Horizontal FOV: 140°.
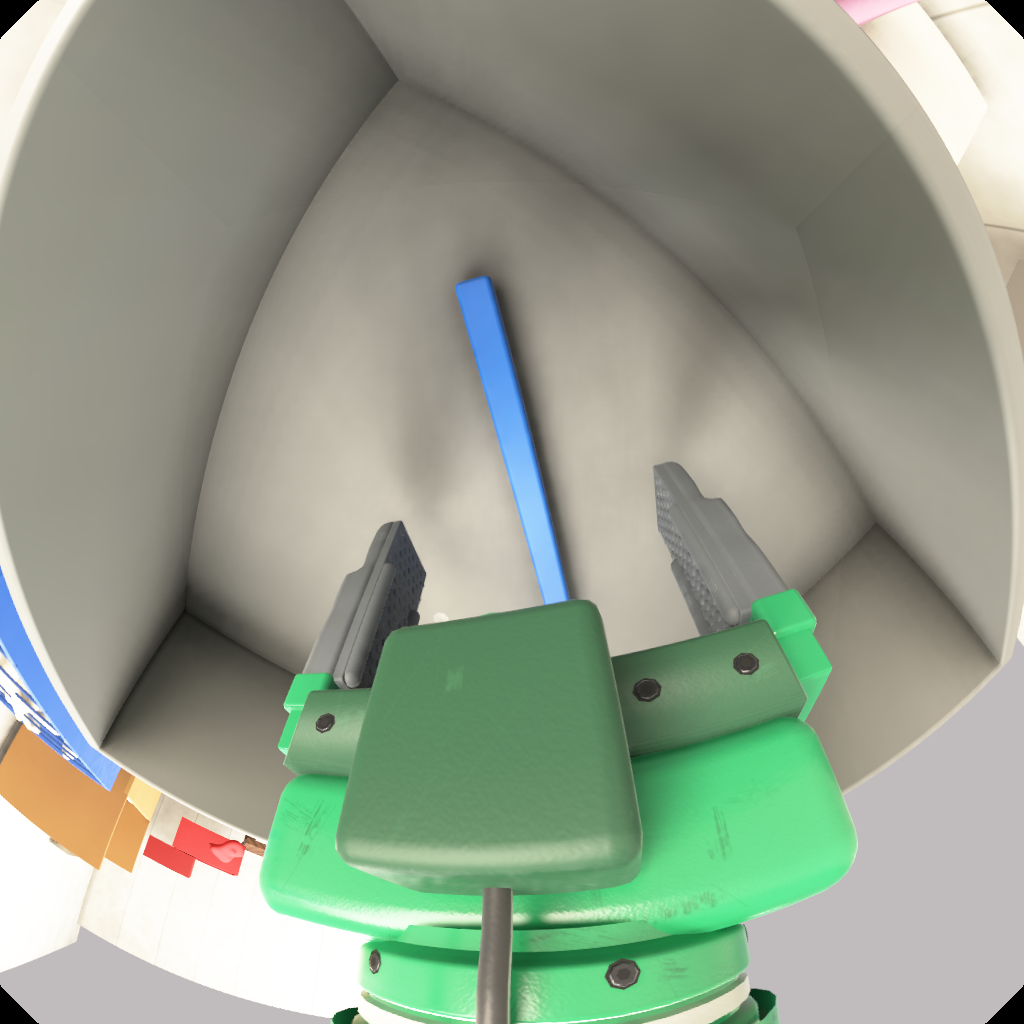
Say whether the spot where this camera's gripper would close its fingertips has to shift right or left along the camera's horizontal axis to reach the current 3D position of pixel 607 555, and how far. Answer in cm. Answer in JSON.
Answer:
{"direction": "right", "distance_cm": 3.8}

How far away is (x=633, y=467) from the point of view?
0.17 m

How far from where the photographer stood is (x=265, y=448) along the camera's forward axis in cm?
16.5

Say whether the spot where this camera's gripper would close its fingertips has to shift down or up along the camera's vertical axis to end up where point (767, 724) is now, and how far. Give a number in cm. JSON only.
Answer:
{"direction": "down", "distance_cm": 2.8}

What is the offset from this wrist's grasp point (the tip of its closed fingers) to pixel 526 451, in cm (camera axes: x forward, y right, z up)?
(-0.6, -0.2, 2.6)

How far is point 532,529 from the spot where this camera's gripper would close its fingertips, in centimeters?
1.3

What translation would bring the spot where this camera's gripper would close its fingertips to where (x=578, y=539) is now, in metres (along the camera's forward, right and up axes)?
(0.032, 0.023, -0.008)

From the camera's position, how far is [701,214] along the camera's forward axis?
0.08 metres

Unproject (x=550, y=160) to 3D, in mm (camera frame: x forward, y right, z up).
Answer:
(108, 13, 120)

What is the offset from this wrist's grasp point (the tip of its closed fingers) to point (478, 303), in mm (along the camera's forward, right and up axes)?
(-34, -18, 72)

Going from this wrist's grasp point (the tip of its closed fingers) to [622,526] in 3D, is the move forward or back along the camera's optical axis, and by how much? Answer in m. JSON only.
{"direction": "forward", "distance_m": 0.029}

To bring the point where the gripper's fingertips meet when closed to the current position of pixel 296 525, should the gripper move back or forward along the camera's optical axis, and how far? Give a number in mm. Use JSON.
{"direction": "forward", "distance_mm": 29}

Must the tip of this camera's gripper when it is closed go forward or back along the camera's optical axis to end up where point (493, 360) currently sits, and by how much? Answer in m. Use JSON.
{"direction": "back", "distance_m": 0.023}

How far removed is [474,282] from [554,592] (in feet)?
0.44

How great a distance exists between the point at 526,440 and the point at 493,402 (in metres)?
0.02

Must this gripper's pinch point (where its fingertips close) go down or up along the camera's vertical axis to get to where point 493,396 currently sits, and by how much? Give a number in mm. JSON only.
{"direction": "up", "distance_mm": 44}

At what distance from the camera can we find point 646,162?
0.233ft

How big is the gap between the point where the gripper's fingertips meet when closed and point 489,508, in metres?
0.03

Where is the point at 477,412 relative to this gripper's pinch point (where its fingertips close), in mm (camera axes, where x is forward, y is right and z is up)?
(1, -21, 43)
